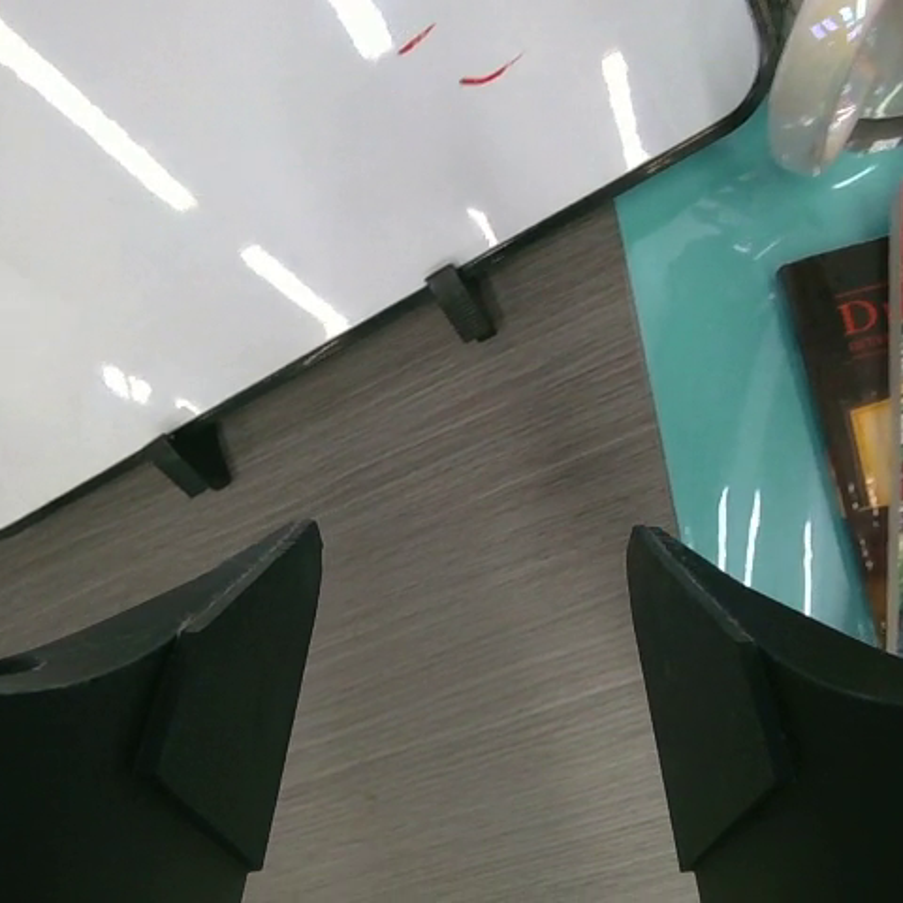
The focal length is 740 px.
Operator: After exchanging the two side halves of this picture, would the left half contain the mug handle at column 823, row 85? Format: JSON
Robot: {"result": "yes"}
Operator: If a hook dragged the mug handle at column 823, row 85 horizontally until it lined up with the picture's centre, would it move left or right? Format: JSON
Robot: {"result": "left"}
